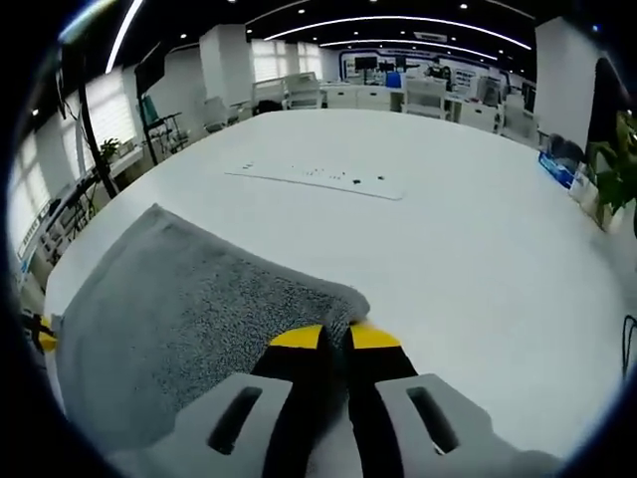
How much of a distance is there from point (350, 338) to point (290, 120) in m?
0.690

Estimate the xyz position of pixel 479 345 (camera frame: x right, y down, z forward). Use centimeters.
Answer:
(10.0, 7.6, 9.9)

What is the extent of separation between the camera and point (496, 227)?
18.1 centimetres

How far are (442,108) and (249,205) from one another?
2.403m

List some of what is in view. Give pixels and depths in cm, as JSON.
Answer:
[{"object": "table", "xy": [478, 259], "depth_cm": 15.4}, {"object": "towel", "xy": [179, 319], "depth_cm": 11.9}]

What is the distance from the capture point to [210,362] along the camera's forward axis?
97mm

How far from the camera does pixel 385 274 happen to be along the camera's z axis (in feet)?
0.506

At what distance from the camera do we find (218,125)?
2.530 metres

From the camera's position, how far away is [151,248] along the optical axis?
17.7cm

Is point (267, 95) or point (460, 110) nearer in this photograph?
point (460, 110)

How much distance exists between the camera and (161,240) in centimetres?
18.7

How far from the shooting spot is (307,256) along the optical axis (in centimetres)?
17.4

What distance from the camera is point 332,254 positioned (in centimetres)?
17.4

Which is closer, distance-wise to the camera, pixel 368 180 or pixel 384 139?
pixel 368 180

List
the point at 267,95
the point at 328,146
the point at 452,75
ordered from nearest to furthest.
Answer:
1. the point at 328,146
2. the point at 267,95
3. the point at 452,75

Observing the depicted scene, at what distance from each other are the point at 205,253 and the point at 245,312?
0.080m

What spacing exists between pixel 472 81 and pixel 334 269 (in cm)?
370.3

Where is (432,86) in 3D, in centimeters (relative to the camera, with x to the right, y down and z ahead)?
(116.0, -164.8, 174.3)
